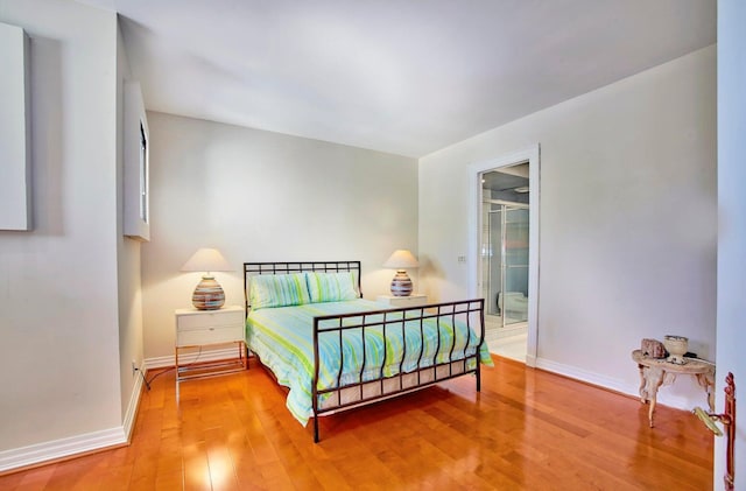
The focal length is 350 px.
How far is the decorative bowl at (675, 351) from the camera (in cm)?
244.3
